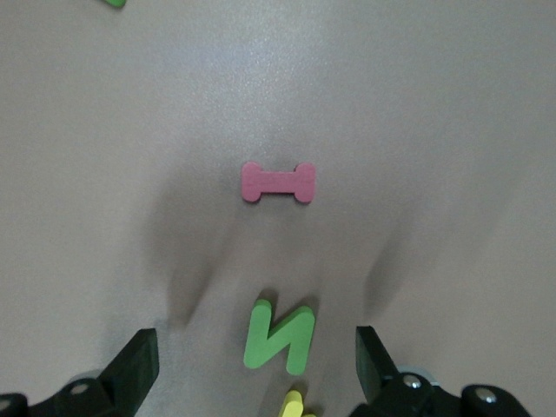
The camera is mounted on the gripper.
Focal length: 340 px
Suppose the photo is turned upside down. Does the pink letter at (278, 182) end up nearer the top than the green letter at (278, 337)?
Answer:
no
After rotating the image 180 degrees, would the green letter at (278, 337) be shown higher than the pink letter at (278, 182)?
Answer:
yes
